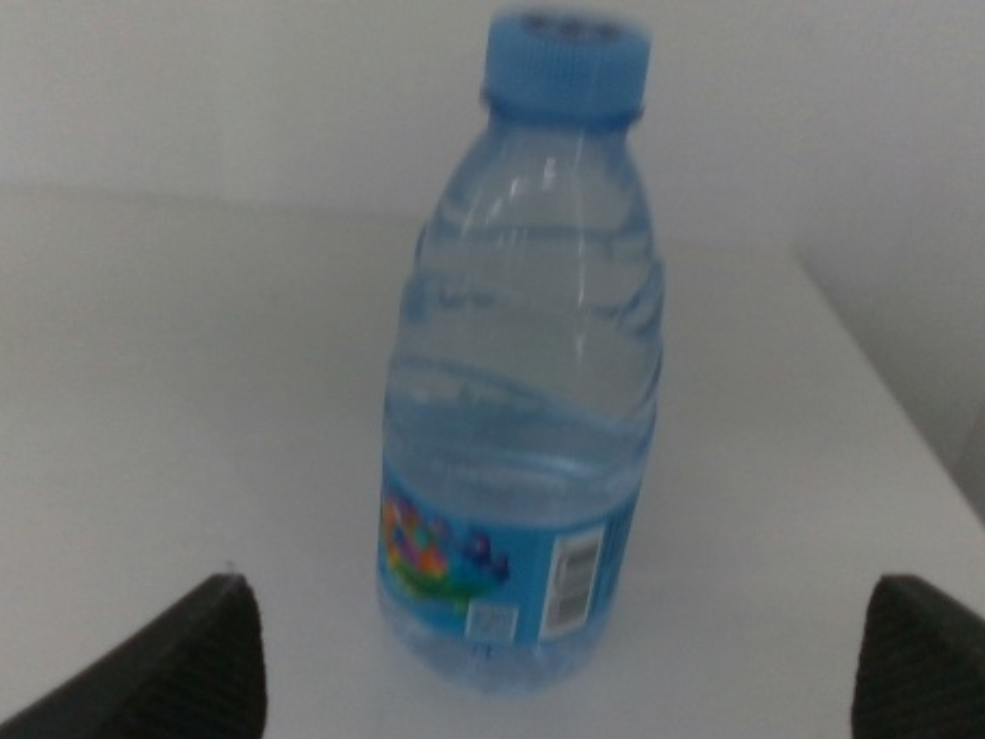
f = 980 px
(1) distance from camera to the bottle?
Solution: Its depth is about 8.4 inches.
